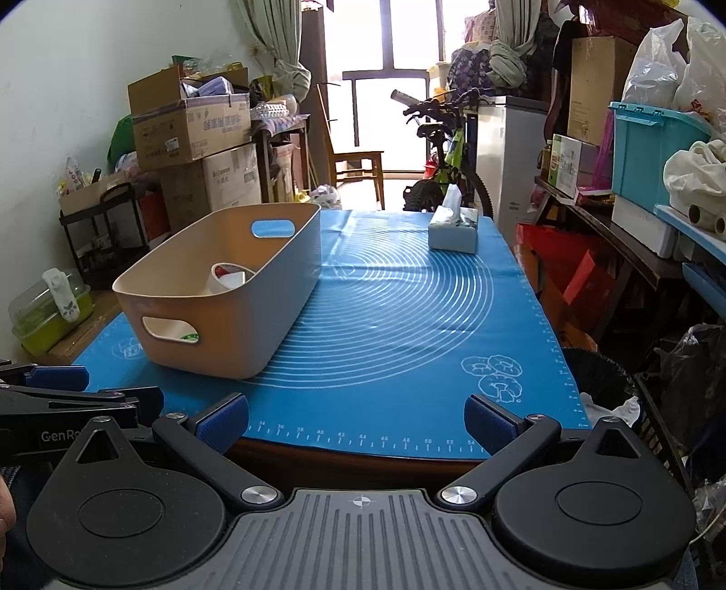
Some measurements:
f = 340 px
sensor-to-mat at [408, 318] distance (meters)	0.443
camera-to-tissue box distance (meters)	0.587
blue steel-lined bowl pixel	blue steel-lined bowl not visible
